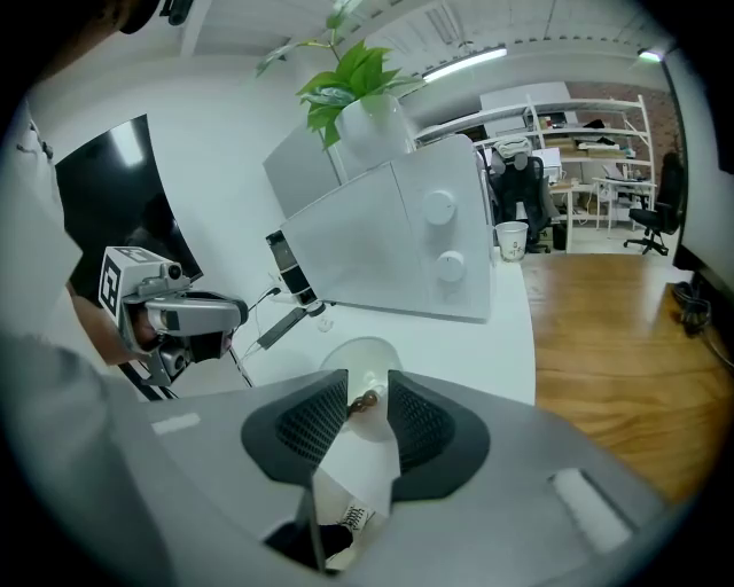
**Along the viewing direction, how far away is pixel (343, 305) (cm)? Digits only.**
46.7

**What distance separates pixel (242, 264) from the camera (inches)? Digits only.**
34.4

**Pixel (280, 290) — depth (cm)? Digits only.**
71.7

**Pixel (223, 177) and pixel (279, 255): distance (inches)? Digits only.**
31.6

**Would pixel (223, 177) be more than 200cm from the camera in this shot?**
no

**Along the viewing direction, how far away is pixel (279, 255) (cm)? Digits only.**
50.2

